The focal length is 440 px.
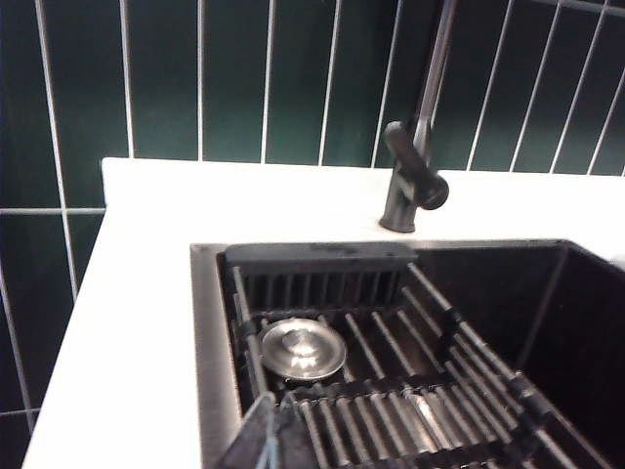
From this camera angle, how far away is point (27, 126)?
18.71 inches

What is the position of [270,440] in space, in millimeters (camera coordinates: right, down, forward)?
(-10, 40, 88)

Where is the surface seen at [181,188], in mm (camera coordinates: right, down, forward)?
(-171, -58, 542)

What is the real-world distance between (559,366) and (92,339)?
0.55 m

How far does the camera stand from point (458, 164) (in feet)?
2.16

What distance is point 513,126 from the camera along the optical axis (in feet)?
2.15

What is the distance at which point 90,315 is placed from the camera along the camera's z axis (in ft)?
1.10

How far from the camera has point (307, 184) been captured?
0.58 meters

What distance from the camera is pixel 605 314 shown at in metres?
0.52

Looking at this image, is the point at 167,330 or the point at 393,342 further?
the point at 393,342

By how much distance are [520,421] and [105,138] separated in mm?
494

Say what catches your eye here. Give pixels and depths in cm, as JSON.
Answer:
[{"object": "slatted rack", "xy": [390, 382], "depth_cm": 40.3}, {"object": "sink", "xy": [210, 342], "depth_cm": 32.1}, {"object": "round metal drain cover", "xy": [304, 346], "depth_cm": 41.0}]

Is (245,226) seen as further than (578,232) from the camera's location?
No

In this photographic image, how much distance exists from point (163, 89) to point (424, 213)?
38.5 cm

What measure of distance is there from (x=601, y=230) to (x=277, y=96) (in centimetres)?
51.6

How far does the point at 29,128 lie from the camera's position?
0.48m

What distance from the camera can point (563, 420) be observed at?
1.864 ft

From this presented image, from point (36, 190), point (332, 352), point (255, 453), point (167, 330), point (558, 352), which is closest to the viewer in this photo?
point (255, 453)
